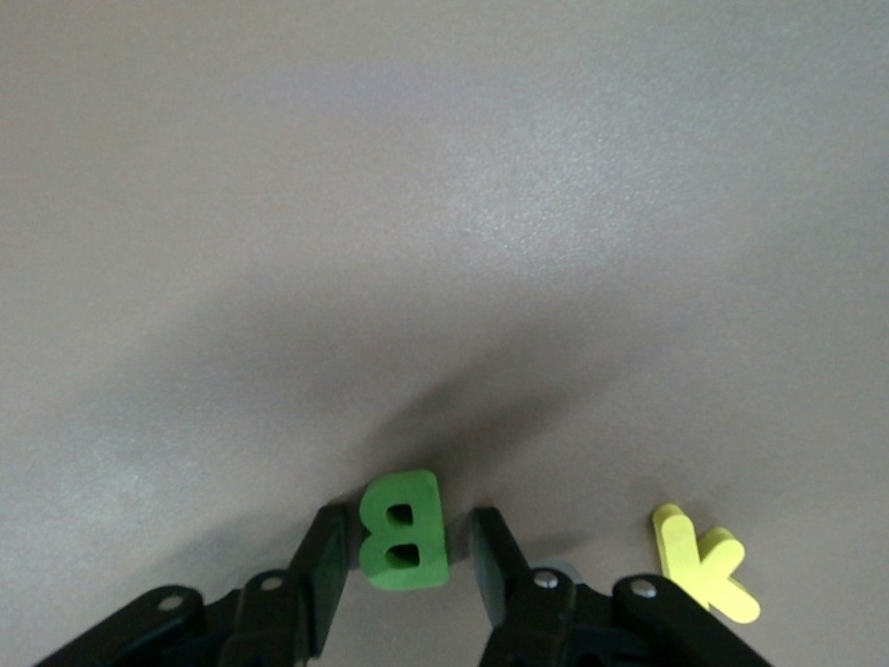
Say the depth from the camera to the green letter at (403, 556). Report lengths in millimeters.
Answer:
152 mm, roughly.
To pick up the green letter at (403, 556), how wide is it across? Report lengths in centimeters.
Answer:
Roughly 2 cm.
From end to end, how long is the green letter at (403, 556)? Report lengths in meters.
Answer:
It measures roughly 0.03 m.
